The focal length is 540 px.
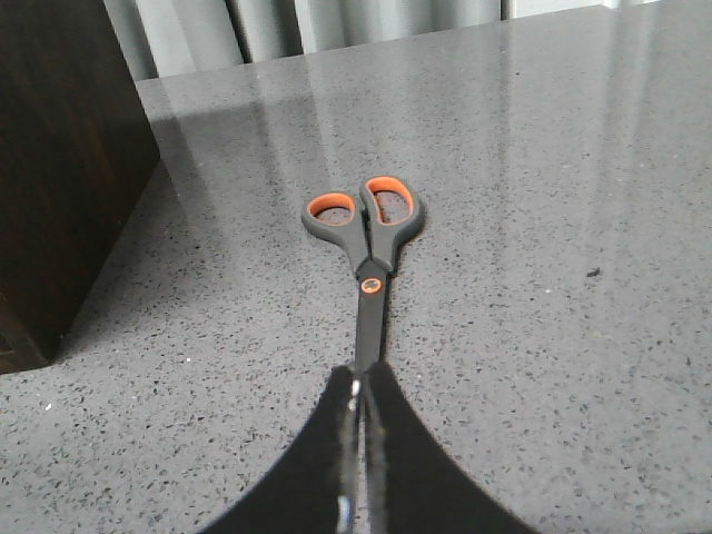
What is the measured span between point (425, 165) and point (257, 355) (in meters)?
0.212

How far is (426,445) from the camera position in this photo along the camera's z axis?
3.19 inches

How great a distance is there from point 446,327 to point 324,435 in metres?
0.197

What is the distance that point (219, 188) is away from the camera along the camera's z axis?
0.434 meters

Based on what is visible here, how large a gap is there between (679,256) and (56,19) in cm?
38.8

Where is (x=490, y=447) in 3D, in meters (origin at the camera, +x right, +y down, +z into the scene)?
(0.051, 0.076, 0.217)

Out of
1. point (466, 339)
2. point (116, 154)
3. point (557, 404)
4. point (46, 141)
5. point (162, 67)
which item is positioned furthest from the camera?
point (162, 67)

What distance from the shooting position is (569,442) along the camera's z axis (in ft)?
0.702

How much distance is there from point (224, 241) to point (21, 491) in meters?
0.183

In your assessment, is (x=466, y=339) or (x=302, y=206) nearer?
(x=466, y=339)

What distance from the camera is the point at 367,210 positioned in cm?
36.7

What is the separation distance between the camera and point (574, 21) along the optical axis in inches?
25.79

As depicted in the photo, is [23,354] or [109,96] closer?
[23,354]

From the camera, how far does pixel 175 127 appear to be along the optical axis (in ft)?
1.829

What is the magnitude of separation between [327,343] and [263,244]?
109mm

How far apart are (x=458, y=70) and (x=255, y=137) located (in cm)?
23.1

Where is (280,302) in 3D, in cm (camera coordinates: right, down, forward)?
(-4.5, 2.7, 31.0)

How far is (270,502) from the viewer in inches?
2.65

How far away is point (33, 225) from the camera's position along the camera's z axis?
0.953ft

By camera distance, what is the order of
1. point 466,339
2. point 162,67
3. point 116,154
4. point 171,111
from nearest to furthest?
point 466,339 → point 116,154 → point 171,111 → point 162,67

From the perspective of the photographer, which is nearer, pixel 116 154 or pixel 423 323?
pixel 423 323

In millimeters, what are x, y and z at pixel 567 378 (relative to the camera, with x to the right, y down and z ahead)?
(90, 54, 238)

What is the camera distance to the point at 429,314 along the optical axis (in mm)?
284
